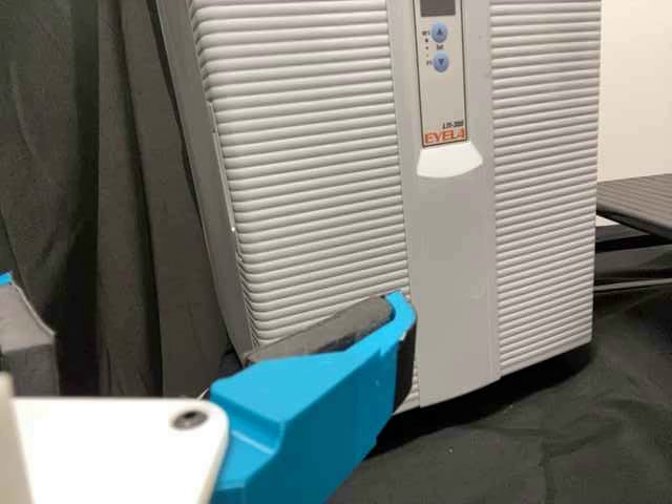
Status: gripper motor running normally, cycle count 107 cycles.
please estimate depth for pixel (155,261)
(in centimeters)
57.4 centimetres.
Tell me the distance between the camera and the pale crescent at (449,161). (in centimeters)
32.8 centimetres.
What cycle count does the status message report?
The status message reports 107 cycles.
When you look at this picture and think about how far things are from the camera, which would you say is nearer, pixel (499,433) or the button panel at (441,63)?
The button panel at (441,63).
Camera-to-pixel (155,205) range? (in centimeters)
56.0 centimetres.
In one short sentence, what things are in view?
There is a grey ridged appliance, dark fabric, a pale wall, a dark flat surface and parts of a blue and black gripper.
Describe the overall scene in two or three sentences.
A grey appliance with ridged panels stands upright against dark fabric. In the foreground, the blue and black finger of a gripper reaches in front of it, next to a white part with a screw. A pale wall and a dark flat surface can be seen on the right.
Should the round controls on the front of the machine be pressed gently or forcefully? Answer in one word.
Gently
